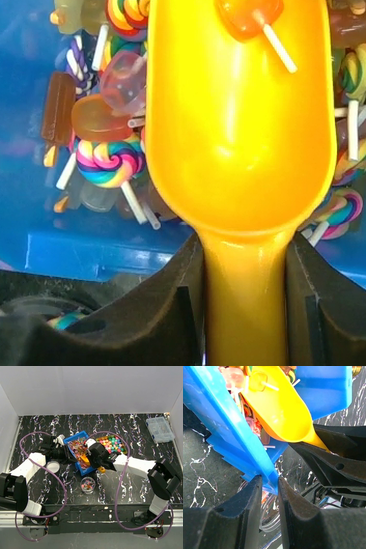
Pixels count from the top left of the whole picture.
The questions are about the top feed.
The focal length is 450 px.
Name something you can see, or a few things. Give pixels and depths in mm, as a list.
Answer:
- yellow scoop (238, 127): 153 mm

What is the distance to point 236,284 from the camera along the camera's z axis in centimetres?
12.1

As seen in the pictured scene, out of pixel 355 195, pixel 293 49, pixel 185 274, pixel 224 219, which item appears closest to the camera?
pixel 185 274

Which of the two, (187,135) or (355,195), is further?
(355,195)

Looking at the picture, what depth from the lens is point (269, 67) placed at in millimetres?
153

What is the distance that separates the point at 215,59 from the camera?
15.5cm

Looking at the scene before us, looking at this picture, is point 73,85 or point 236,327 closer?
point 236,327

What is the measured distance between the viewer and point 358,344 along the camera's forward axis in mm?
40

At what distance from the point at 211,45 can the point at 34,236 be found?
9.0cm

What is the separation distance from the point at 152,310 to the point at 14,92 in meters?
0.096

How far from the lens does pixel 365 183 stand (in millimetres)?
175

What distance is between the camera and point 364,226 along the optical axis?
0.173 m

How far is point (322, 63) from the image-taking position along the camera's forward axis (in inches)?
5.52

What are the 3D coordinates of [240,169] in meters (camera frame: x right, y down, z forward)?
(0.019, -0.004, 0.147)

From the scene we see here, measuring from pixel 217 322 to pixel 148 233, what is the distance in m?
0.057

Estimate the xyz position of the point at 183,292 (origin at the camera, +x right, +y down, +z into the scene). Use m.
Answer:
(0.000, 0.023, 0.094)

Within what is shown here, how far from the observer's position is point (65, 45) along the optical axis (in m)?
0.178

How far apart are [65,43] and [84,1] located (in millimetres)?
17
